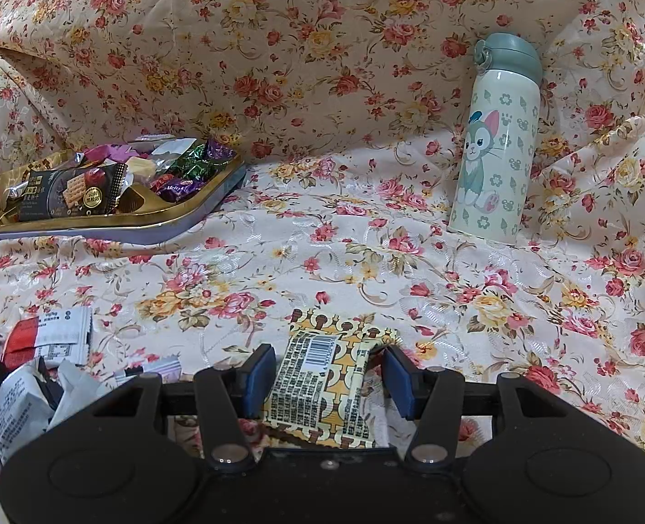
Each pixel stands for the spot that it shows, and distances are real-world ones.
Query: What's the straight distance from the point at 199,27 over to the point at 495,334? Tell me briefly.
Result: Somewhere around 38 cm.
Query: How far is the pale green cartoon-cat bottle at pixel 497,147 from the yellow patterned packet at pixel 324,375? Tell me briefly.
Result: About 23 cm apart.
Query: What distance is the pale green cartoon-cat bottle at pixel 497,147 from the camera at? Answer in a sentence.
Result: The pale green cartoon-cat bottle at pixel 497,147 sits about 24 cm away.
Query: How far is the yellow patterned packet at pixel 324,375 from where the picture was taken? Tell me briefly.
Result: The depth is 12 cm.
